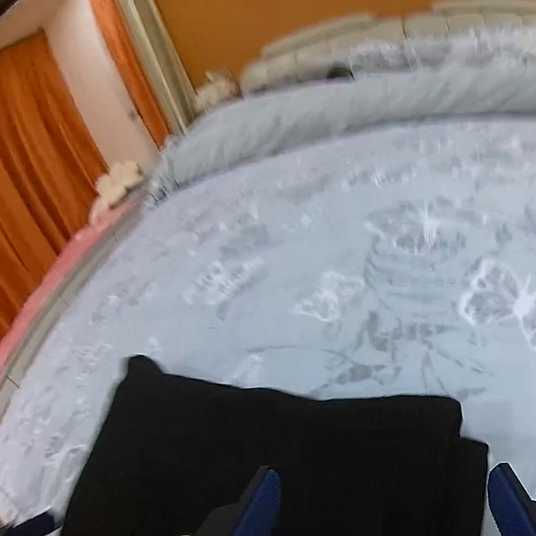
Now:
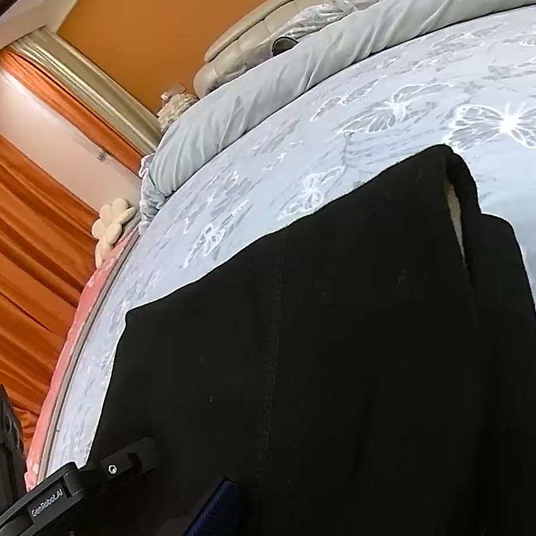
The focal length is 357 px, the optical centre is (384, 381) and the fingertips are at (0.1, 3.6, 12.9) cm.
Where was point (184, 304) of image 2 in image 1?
[201, 402]
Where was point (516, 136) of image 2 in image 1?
[524, 326]
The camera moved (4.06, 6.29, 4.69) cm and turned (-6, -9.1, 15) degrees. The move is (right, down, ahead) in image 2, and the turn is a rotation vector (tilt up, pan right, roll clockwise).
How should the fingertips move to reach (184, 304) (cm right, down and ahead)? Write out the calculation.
Same point in image 1: (201, 402)
Lens distortion: too large to triangulate
Depth by eye ≈ 18.7 cm
Right of the camera ≈ -12.1 cm
Down from the camera ≈ -4.7 cm
From the fingertips = (right, down, depth) - fingertips = (-12.1, -4.7, 18.7) - (0.1, 3.6, 12.9) = (-12.2, -8.3, 5.8) cm
Between the fingers? no
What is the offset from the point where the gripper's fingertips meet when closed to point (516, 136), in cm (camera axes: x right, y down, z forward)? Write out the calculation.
Same point in image 1: (524, 326)
Lens distortion: too large to triangulate
Depth by eye ≈ 18.2 cm
Right of the camera ≈ 8.7 cm
Down from the camera ≈ -16.2 cm
From the fingertips = (right, down, depth) - fingertips = (8.7, -16.2, 18.2) - (0.1, 3.6, 12.9) = (8.6, -19.8, 5.3) cm
Between the fingers? no
